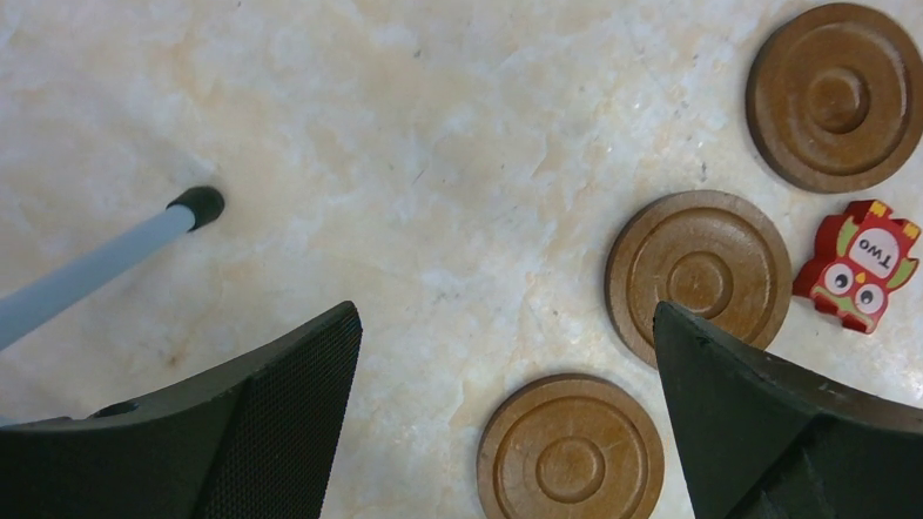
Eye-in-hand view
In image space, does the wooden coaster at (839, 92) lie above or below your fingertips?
above
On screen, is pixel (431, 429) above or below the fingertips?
below
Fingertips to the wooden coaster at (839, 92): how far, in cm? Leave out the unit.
27
